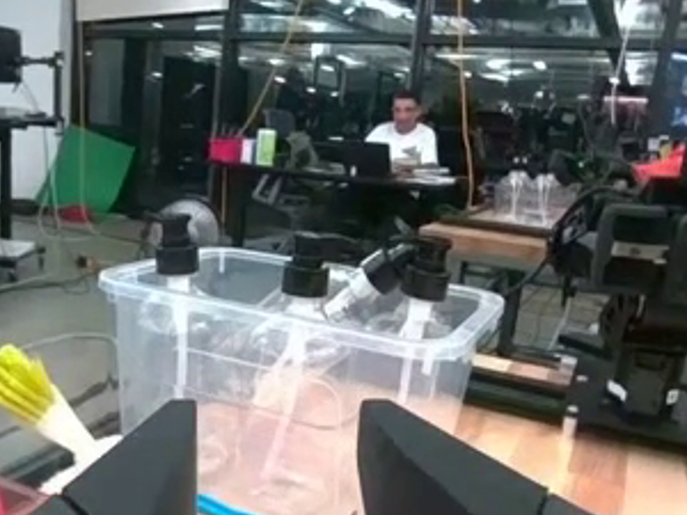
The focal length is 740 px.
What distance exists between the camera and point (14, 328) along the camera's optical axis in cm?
344.1

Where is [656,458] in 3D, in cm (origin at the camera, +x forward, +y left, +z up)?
(66.1, -25.7, -17.0)

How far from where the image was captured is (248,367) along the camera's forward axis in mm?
458

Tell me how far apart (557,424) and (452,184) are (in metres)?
2.939

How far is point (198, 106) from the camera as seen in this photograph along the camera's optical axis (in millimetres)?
5194

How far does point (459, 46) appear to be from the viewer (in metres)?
4.668

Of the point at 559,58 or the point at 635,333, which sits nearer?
the point at 635,333

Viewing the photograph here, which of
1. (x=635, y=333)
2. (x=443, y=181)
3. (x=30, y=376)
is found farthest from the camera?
(x=443, y=181)

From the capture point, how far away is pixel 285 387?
1.480ft

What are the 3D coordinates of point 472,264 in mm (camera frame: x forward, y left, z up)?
(2089, -336, -22)

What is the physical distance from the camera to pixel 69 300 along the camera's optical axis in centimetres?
397.0

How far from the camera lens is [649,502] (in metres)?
0.582

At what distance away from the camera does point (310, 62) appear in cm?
498.5

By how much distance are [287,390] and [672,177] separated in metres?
0.365

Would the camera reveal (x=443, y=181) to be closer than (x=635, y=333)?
No

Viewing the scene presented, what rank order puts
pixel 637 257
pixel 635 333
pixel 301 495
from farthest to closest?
pixel 635 333 > pixel 637 257 > pixel 301 495

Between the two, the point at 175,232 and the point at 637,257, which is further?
the point at 637,257

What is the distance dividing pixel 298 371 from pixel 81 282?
4184 millimetres

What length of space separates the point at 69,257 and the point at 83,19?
1911mm

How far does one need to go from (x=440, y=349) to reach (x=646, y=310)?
12.55 inches

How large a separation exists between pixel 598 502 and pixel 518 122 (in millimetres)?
3936

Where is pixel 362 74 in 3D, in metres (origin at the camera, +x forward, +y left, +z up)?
(4.877, -0.097, 1.154)

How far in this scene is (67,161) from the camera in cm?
511.0
